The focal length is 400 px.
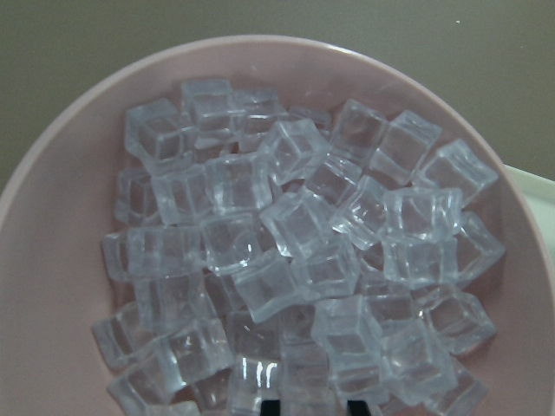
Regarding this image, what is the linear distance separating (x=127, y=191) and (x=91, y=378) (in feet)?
0.256

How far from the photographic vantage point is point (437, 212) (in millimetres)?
167

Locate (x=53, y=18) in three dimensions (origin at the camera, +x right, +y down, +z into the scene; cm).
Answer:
(-15.1, -12.6, 26.8)

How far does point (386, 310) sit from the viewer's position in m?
0.173

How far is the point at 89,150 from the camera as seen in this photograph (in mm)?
153

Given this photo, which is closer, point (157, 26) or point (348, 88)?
point (348, 88)

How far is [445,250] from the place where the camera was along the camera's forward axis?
0.549 ft

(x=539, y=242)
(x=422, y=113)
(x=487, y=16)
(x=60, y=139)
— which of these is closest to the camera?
(x=60, y=139)

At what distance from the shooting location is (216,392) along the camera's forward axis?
16.6 centimetres

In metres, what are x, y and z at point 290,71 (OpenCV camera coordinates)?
(0.006, -0.062, 0.183)

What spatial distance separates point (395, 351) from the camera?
16.3 cm

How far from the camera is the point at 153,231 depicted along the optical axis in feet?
0.554

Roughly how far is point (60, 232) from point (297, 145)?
101mm

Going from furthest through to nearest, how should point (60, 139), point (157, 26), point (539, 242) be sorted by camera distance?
1. point (157, 26)
2. point (539, 242)
3. point (60, 139)

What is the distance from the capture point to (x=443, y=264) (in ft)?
0.551

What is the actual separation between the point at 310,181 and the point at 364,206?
2.7 centimetres

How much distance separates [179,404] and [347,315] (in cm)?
7.8

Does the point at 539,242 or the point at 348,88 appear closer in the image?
the point at 539,242

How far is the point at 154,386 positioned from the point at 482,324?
0.457 feet

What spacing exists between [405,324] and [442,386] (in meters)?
0.027

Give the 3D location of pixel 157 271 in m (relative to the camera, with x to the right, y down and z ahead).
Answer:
(-0.051, 0.027, 0.168)

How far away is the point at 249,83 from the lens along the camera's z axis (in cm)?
18.4
